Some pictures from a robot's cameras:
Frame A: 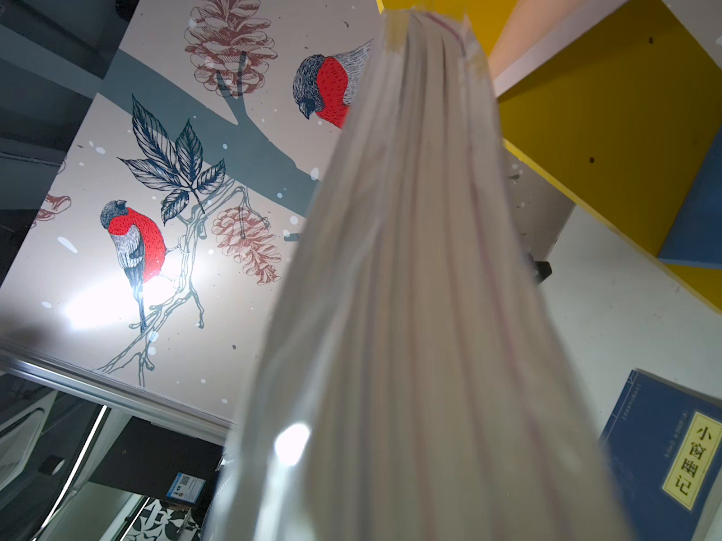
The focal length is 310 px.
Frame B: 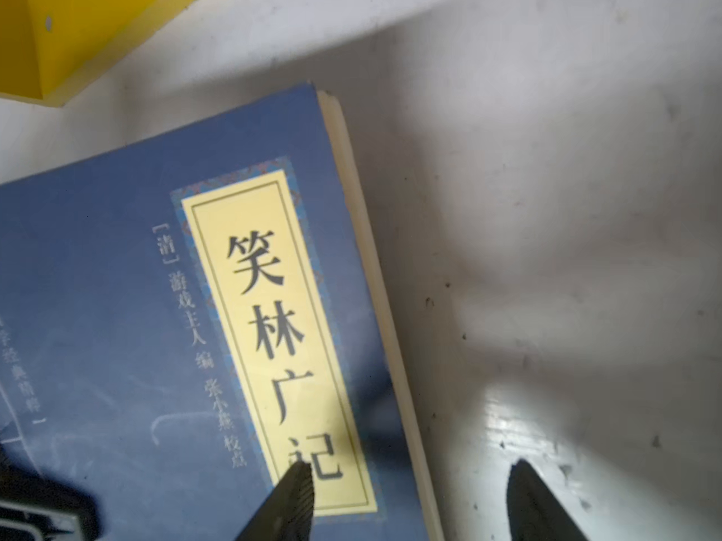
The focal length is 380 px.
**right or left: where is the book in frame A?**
right

